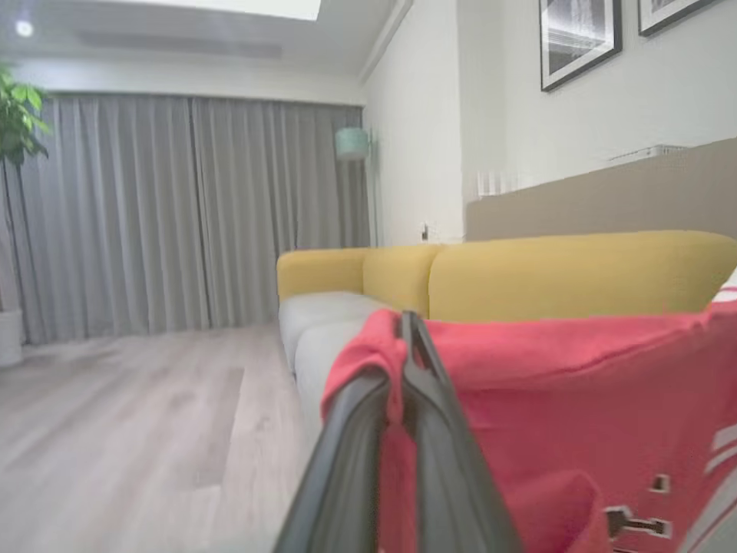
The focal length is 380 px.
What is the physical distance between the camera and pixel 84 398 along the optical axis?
1867 millimetres

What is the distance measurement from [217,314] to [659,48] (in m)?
3.44

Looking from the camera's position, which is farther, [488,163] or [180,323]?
[180,323]

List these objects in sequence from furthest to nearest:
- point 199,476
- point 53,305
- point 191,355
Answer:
point 53,305, point 191,355, point 199,476

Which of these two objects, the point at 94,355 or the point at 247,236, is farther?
the point at 247,236

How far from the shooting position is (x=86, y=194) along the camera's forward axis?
10.374 ft

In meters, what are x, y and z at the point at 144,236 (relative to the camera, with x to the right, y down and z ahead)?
(-1.892, -0.340, 3.291)

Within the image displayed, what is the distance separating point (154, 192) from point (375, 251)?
202.8cm

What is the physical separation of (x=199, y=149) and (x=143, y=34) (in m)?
0.88

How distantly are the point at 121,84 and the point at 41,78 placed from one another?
571 millimetres

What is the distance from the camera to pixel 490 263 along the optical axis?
125.7cm

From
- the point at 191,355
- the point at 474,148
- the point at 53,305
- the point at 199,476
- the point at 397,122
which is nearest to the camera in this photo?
the point at 199,476

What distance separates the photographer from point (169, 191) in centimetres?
331.9

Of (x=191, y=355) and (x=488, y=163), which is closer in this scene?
(x=488, y=163)

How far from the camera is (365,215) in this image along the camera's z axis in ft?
12.31

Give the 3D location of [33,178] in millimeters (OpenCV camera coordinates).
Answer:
(-2648, -775, 3058)

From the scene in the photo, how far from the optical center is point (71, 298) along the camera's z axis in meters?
3.17

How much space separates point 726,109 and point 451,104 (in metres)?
1.26

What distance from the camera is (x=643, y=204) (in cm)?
100.3

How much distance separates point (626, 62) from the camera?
129.8cm

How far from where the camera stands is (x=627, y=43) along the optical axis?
4.213 feet

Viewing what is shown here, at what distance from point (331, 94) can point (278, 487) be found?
3390 mm

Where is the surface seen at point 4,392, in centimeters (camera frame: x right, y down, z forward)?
(-190.9, 60.9, 196.9)
